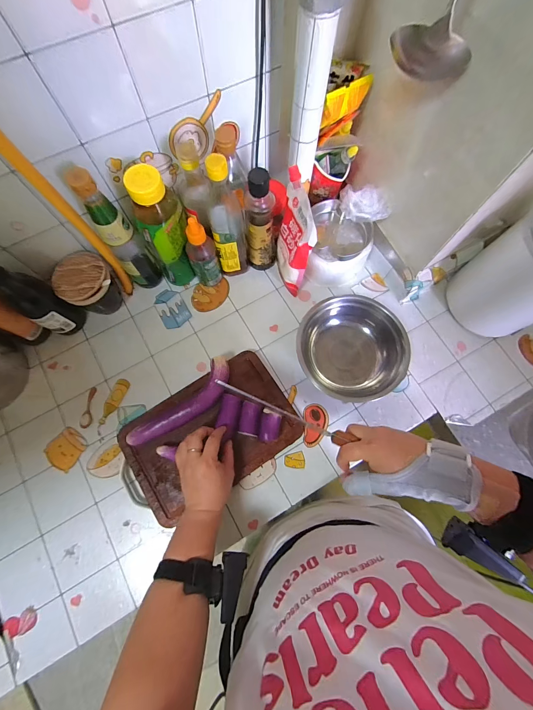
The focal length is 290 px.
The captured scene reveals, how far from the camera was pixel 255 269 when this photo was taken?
0.642 m

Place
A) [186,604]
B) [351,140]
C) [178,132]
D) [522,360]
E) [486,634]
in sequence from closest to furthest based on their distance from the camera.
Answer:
1. [486,634]
2. [186,604]
3. [178,132]
4. [351,140]
5. [522,360]

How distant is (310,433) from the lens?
1.816ft

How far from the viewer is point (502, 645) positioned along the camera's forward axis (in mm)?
193

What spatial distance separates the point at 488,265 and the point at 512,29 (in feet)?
1.077

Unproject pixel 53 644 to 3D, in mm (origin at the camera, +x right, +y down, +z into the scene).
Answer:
(-339, 460, 463)

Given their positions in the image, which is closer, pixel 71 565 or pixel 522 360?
pixel 71 565

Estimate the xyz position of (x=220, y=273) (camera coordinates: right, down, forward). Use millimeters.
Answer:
(-98, -174, 618)

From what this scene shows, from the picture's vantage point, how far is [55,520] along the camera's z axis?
512 mm

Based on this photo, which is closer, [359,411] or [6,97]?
[6,97]

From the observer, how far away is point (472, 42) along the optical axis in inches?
13.30

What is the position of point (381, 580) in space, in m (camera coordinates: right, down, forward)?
(0.107, 0.210, 0.271)

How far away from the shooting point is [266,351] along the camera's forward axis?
0.600 metres

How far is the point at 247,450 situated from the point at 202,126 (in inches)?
21.68

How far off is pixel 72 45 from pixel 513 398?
0.859 meters

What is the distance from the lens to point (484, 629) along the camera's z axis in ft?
0.675

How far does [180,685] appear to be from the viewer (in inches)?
11.30

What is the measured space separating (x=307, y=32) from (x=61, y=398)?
2.292ft

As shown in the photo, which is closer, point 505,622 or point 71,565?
point 505,622

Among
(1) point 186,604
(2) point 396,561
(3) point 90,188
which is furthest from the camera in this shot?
(3) point 90,188

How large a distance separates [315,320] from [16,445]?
0.605m

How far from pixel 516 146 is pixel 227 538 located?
0.681 m

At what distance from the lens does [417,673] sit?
19.5cm
